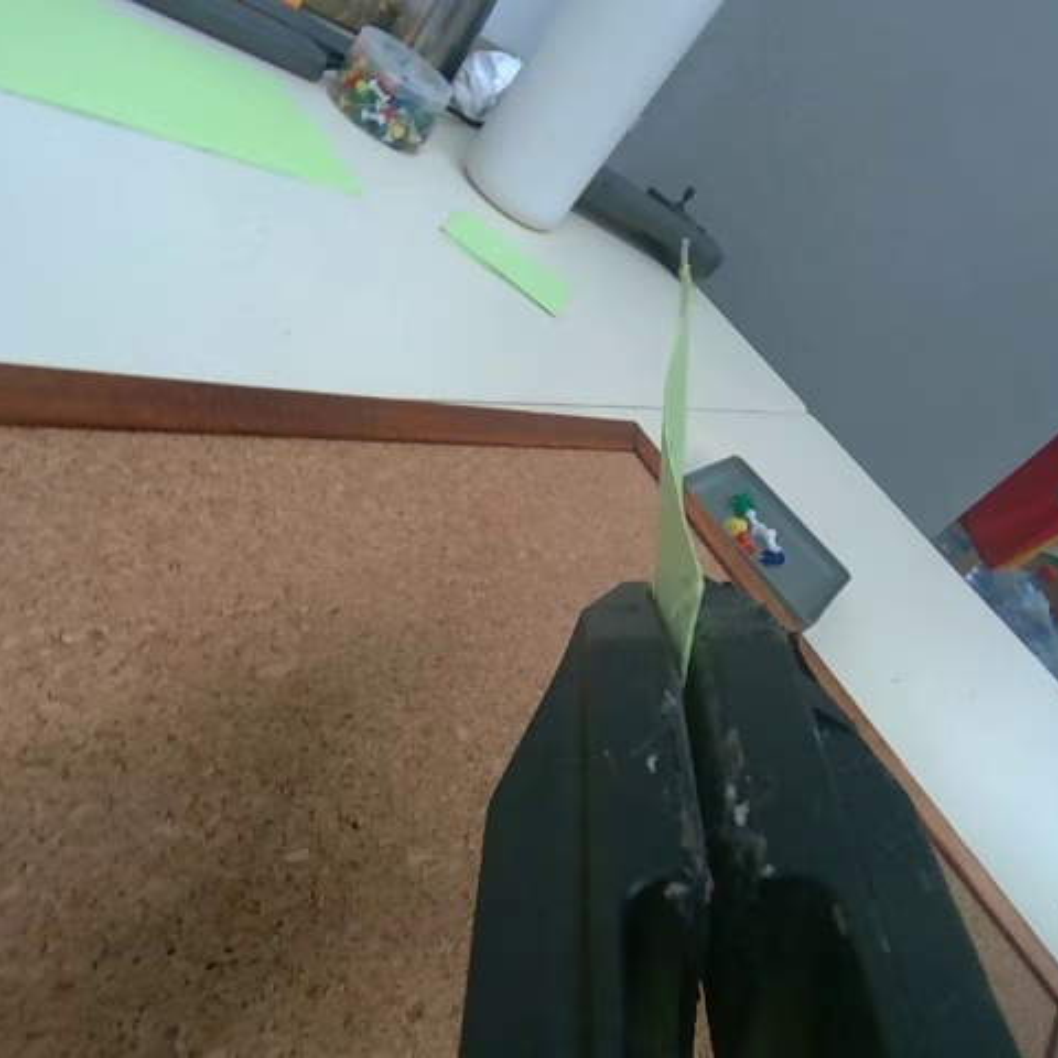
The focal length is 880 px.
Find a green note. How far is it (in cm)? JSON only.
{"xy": [466, 230], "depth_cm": 48.9}
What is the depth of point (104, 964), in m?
0.127
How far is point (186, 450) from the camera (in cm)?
20.8
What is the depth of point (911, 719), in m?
0.413
